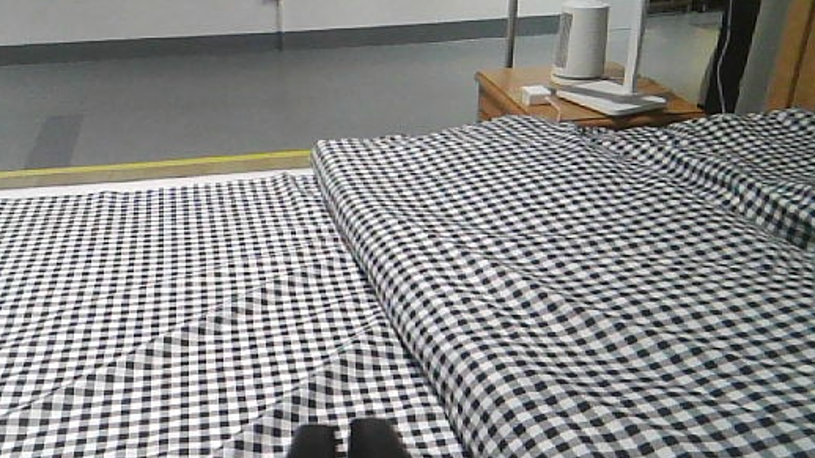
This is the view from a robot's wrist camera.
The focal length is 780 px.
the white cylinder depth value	1.94m
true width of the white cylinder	0.12m
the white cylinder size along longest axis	0.18m
